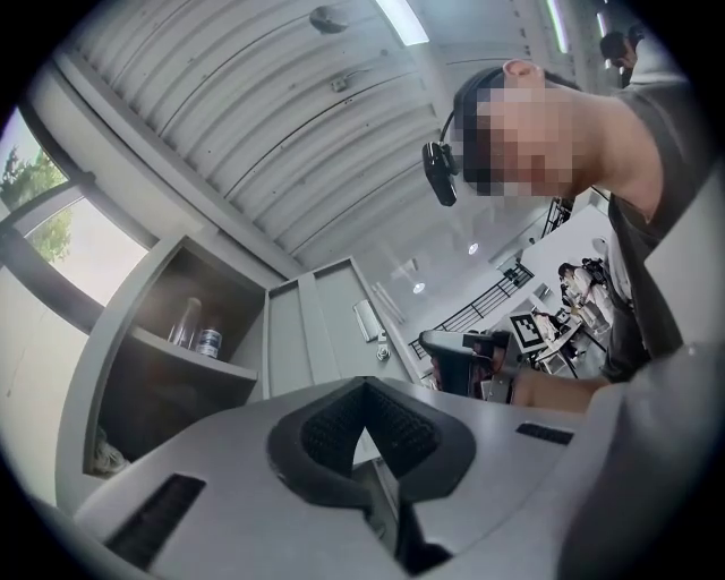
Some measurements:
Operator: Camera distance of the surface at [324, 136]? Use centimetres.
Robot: 95 cm
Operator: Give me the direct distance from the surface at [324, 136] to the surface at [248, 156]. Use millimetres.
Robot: 549 mm
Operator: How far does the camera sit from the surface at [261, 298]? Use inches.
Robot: 17 in
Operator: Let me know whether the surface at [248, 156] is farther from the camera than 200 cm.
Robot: no
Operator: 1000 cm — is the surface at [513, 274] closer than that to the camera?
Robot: yes
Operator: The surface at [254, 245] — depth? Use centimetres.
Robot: 114 cm
